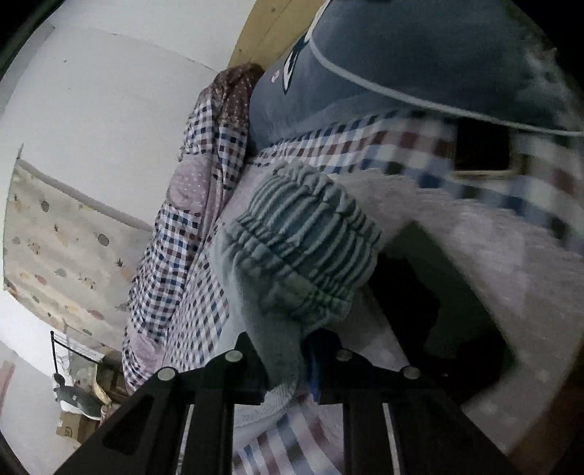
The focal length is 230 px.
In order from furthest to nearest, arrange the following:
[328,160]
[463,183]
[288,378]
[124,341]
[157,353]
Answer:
1. [124,341]
2. [157,353]
3. [328,160]
4. [463,183]
5. [288,378]

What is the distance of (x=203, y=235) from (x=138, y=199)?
0.649m

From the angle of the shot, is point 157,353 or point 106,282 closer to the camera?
point 157,353

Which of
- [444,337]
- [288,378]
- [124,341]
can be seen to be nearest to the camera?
[288,378]

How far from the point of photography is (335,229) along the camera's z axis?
8.0 cm

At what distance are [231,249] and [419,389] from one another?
0.082 meters

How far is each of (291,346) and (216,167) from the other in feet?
2.910

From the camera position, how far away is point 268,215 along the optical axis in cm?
8.4

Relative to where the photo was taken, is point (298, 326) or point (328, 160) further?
point (328, 160)

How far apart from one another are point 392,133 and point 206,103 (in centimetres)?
81.1

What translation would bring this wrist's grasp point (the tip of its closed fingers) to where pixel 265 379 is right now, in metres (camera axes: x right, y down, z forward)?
(-0.009, 0.007, -0.060)

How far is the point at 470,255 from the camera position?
135 mm

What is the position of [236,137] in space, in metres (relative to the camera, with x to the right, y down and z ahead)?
(-0.211, -0.470, 0.814)

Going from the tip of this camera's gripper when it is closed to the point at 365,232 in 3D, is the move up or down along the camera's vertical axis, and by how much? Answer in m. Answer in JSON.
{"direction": "up", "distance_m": 0.044}

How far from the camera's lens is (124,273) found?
1.233 m

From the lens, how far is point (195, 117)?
76.7cm

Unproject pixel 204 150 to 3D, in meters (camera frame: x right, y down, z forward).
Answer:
(-0.330, -0.405, 0.782)

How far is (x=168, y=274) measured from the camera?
886 mm

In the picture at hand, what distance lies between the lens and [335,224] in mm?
79

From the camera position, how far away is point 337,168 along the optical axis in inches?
13.83

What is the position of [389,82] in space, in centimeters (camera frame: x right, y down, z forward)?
(12.3, -20.8, 19.4)

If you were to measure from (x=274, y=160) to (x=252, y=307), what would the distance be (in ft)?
2.154

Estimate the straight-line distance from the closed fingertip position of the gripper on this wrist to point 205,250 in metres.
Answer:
0.801

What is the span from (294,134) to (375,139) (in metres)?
0.359

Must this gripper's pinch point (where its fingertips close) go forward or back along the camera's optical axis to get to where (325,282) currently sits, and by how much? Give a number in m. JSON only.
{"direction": "back", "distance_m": 0.047}

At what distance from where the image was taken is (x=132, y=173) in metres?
1.040

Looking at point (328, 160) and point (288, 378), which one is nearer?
point (288, 378)
